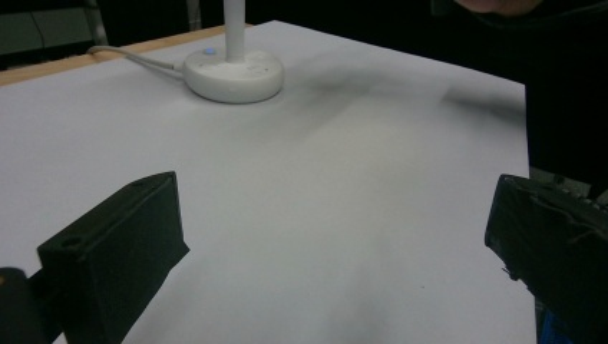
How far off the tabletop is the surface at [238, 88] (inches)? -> 0.8 inches
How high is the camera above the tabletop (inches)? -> 6.2 inches
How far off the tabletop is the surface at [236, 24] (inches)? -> 2.9 inches
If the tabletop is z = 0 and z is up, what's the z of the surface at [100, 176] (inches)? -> 0.0 inches
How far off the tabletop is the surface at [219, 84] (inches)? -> 0.9 inches
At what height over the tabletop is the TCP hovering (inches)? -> 3.3 inches
